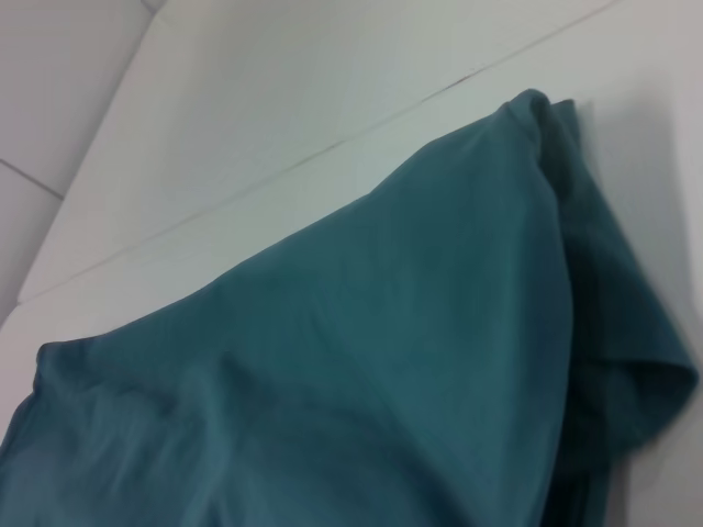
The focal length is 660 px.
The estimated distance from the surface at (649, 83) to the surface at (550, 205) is 8.4 cm.
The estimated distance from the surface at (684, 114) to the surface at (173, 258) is 43.3 cm.
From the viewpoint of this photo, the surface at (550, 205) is 27.5 cm away.
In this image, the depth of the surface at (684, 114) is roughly 28.3 cm.
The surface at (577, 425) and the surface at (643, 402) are 2.4 cm apart.
